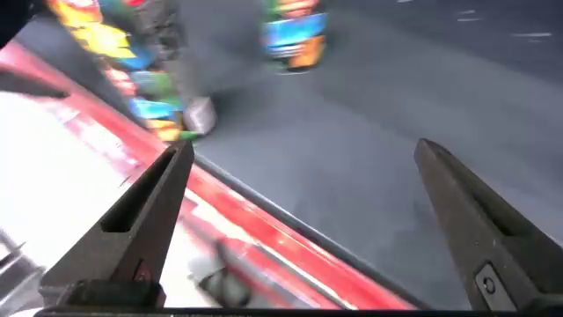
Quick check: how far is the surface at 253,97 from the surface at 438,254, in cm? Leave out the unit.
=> 23.7
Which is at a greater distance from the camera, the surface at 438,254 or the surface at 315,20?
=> surface at 315,20
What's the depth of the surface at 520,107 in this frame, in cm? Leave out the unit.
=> 31.6
